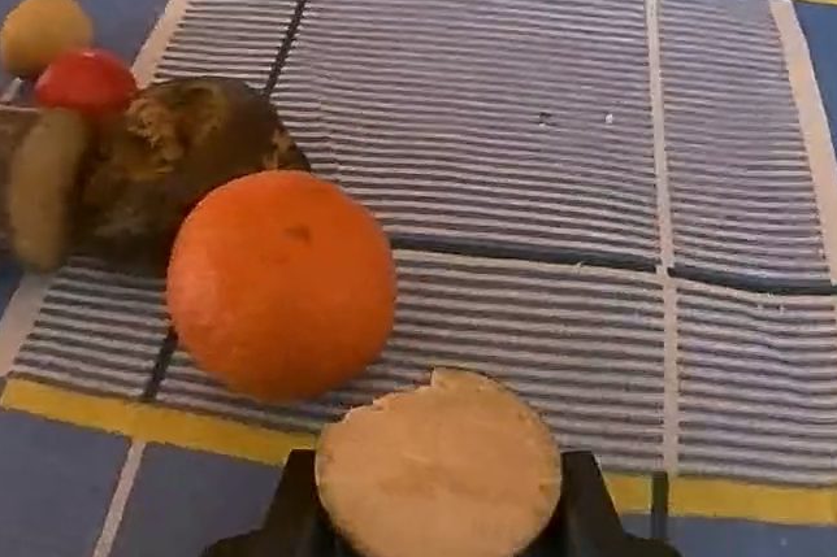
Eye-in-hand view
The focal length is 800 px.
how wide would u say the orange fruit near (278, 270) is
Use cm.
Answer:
3.6
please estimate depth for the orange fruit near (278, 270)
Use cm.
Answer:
11.9
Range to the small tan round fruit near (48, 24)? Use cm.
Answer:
17.9
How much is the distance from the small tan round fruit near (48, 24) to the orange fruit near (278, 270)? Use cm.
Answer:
11.4
